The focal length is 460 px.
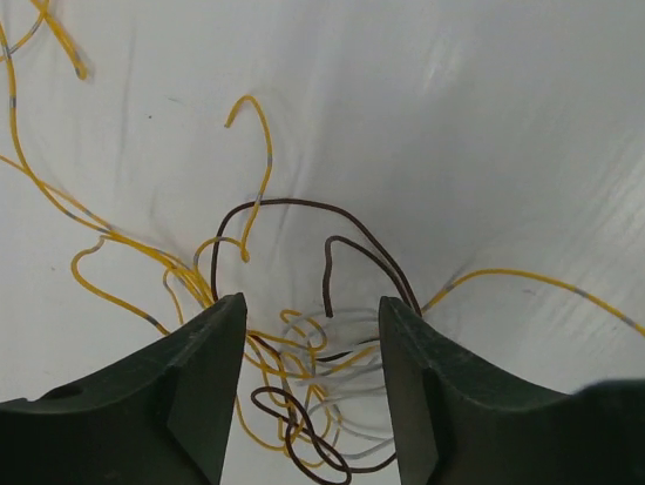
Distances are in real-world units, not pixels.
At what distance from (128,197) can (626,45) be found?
18.6cm

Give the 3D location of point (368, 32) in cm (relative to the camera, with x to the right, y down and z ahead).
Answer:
(1.4, -6.5, 14.3)

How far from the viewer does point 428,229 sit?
0.160m

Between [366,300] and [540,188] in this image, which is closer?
[540,188]

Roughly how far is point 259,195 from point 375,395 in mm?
97

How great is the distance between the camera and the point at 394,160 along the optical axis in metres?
0.155

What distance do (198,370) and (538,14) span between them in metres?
0.127

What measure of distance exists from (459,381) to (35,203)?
22.0 cm

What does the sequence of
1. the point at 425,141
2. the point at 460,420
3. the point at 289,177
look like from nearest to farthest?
the point at 460,420
the point at 425,141
the point at 289,177

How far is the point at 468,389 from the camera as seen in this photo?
7.4cm

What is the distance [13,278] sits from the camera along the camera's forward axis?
0.250 m

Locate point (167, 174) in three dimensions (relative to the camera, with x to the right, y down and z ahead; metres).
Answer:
(-0.063, -0.028, 0.189)

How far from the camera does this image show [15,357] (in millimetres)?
280

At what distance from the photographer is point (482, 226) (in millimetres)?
153

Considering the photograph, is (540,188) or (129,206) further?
(129,206)

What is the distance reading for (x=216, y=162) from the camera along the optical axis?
17.8 cm

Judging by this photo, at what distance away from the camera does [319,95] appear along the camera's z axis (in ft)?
0.509

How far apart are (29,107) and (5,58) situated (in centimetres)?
2.1

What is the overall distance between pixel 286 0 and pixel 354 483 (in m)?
0.210

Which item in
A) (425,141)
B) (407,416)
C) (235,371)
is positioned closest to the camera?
(407,416)

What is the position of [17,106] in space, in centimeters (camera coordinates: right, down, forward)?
(-13.4, -6.0, 20.2)

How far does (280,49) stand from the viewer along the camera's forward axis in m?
0.154

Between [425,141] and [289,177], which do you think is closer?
[425,141]
